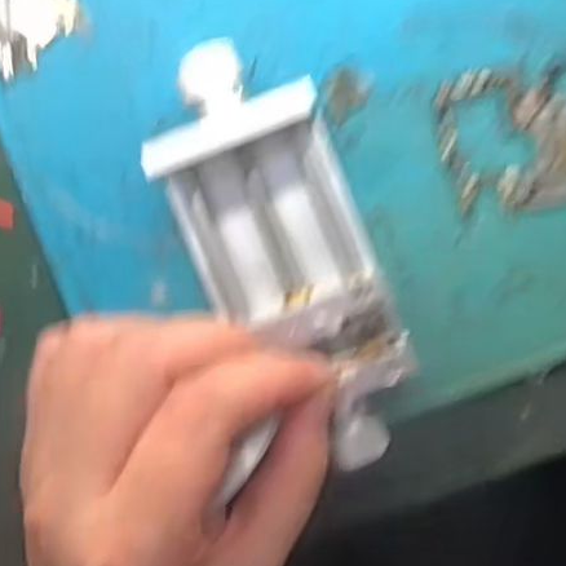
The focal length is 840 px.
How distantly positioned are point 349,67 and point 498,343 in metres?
0.108

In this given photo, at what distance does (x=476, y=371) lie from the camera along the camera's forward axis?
0.957ft

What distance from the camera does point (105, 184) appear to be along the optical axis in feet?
0.975

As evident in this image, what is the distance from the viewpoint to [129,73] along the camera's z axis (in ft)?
0.964

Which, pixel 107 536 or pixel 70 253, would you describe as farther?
pixel 70 253

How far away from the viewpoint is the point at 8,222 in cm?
30.2

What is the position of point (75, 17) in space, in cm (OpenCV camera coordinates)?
(-7.3, -9.4, 29.4)

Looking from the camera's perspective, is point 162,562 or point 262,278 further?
point 262,278

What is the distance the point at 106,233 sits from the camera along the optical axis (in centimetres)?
29.9

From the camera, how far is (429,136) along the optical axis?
0.951 feet

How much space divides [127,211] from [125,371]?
0.088m

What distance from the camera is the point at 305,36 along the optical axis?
290 mm

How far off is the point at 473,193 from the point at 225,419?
0.126 metres

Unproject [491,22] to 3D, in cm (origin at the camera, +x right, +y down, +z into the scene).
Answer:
(7.2, -9.0, 28.6)

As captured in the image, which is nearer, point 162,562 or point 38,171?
point 162,562

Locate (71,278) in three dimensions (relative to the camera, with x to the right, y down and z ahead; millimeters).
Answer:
(-75, -2, 301)

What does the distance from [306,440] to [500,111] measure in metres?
0.131

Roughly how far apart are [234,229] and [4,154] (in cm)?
9.0

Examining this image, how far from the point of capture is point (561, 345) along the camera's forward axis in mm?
290

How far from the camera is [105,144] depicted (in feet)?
0.973

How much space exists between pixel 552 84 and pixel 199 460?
17.2 cm
